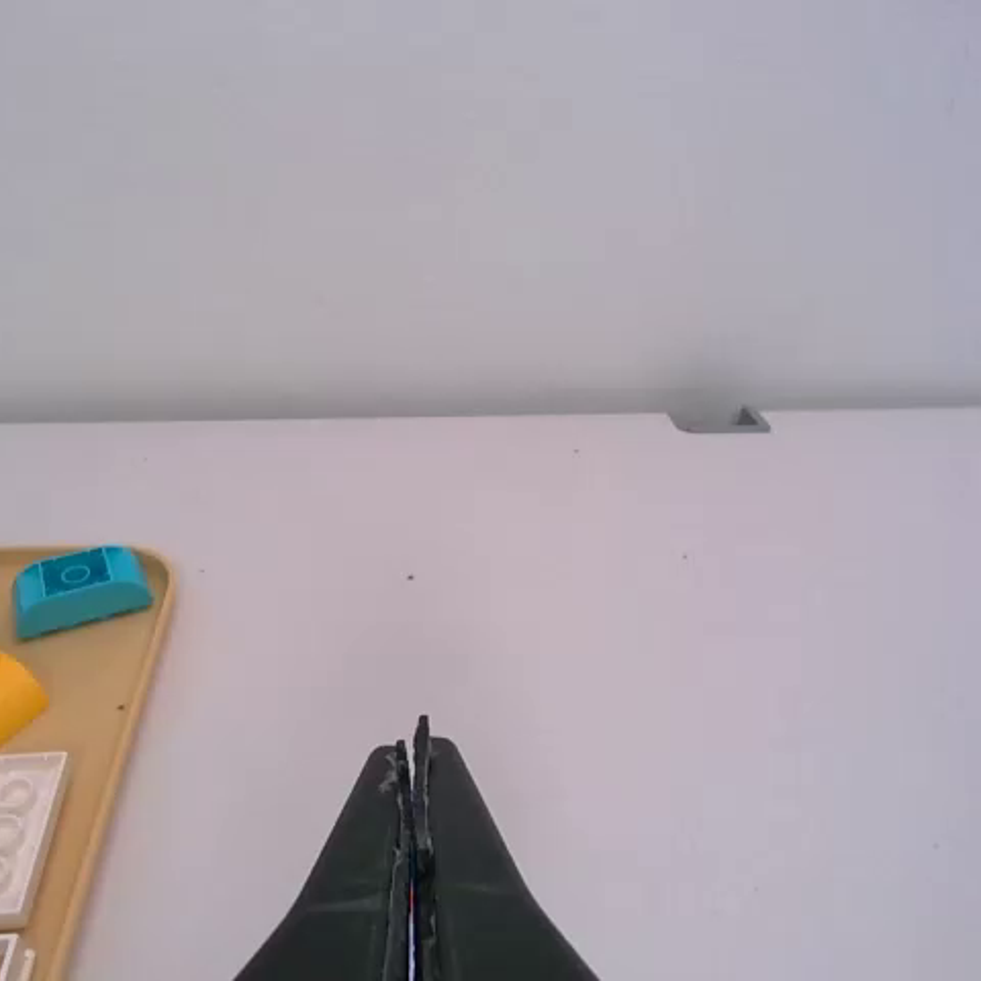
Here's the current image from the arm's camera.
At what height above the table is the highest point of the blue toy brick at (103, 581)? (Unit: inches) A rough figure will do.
Its top is 1 inch up.
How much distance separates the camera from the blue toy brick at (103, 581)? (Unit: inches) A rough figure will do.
The depth is 15 inches.
